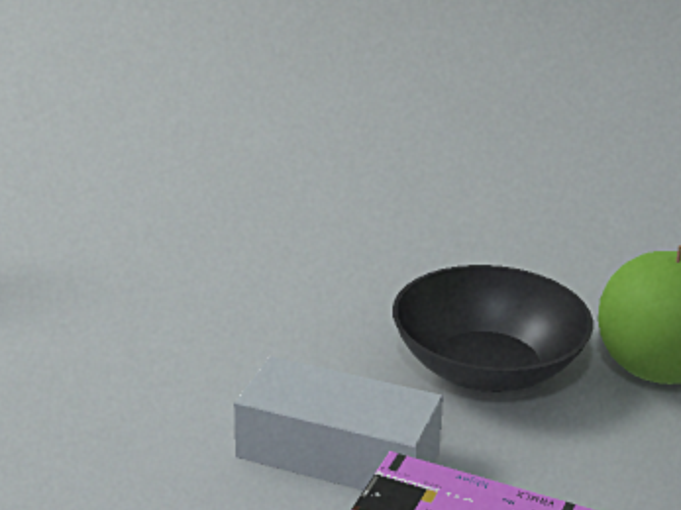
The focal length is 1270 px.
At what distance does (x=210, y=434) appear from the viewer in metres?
0.71

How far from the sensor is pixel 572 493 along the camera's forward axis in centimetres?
67.6

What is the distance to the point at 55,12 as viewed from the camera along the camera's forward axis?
134.5 cm

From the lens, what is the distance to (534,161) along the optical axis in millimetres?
1040

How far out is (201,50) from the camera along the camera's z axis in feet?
4.11
